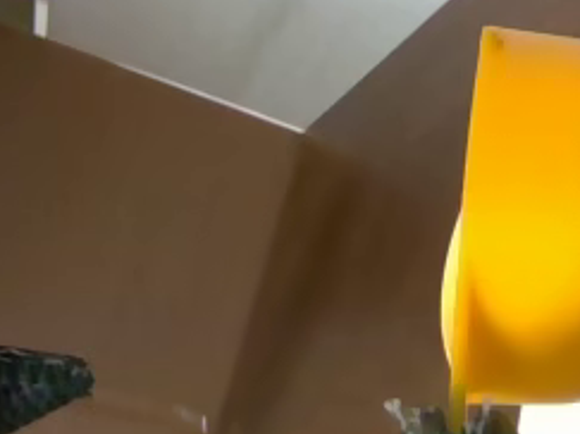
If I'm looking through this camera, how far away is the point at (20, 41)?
107.6 centimetres.
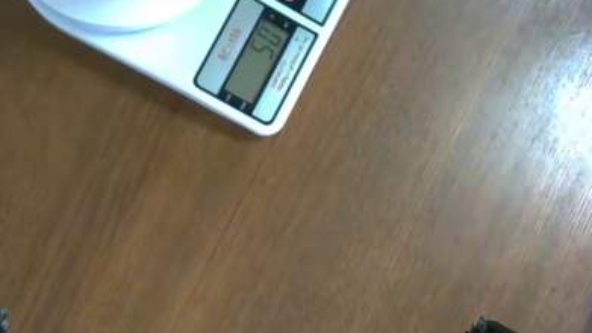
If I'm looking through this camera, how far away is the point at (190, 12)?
29.9 centimetres.
